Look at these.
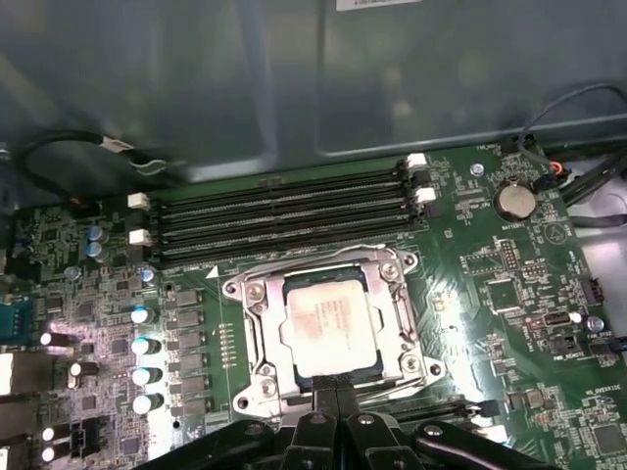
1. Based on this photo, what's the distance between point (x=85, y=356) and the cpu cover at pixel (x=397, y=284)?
Close to 6.3 inches.
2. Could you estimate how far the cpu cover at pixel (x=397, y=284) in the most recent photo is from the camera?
That's 7.8 inches.
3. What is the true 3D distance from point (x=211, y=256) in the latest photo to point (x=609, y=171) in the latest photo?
My estimate is 9.4 inches.
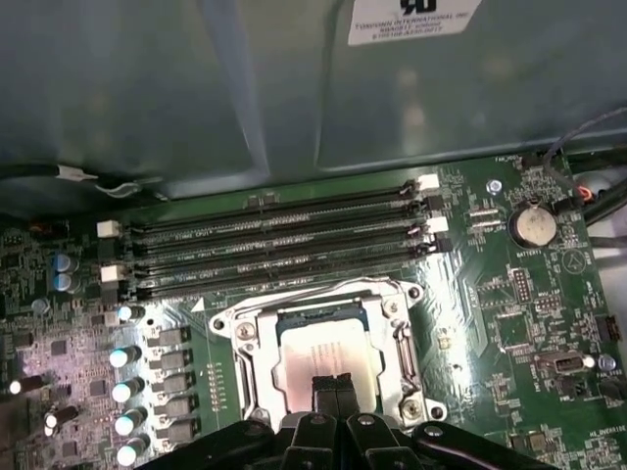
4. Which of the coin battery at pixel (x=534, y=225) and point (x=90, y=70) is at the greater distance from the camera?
The coin battery at pixel (x=534, y=225) sits farther back.
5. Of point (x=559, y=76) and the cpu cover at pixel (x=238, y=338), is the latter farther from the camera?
yes
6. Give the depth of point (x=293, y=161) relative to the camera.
6.7 inches.
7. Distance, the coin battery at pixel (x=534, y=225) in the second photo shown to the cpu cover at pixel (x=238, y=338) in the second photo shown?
Best guess: 6.0 inches.
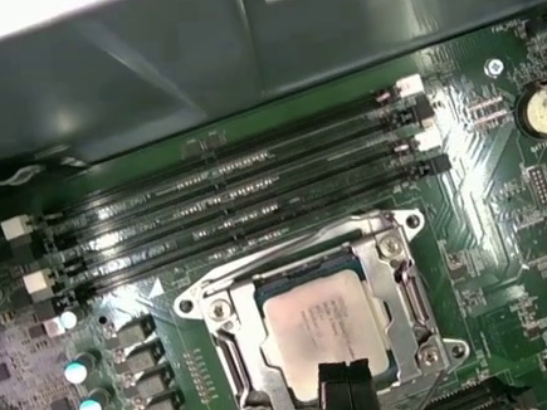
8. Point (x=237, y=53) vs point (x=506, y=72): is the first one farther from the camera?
no
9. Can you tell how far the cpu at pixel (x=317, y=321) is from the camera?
About 7.5 inches.
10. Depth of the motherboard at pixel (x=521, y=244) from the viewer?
Somewhere near 7.7 inches.
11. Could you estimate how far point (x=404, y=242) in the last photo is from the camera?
Roughly 7.5 inches.
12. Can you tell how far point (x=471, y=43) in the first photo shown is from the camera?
It's roughly 6.0 inches from the lens.
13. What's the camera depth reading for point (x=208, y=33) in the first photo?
I'd estimate 5.1 inches.
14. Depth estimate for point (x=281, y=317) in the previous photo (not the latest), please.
It's roughly 7.1 inches from the lens.
